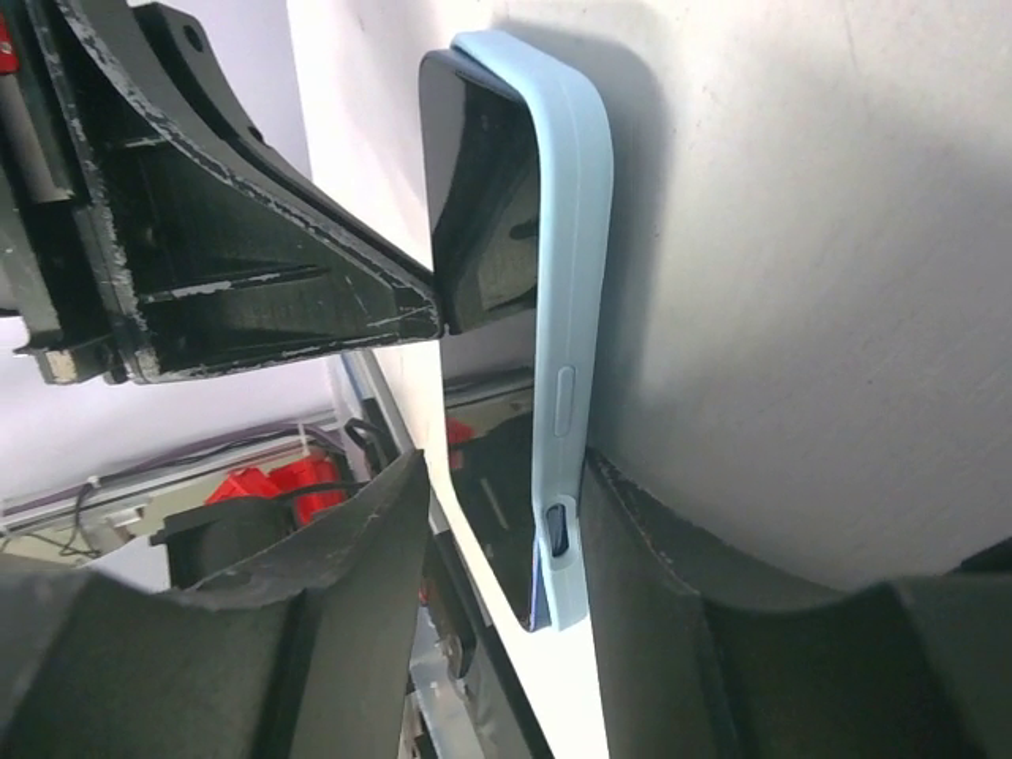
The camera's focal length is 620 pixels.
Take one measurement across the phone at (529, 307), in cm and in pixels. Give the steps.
Real size: about 13.7 cm
Edge pixels: (508, 34), (555, 627)
Size in pixels = sqrt((555 - 508)^2 + (627 - 34)^2) = 595 px
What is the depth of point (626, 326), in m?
0.125
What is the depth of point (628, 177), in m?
0.112
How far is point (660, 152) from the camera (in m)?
0.102
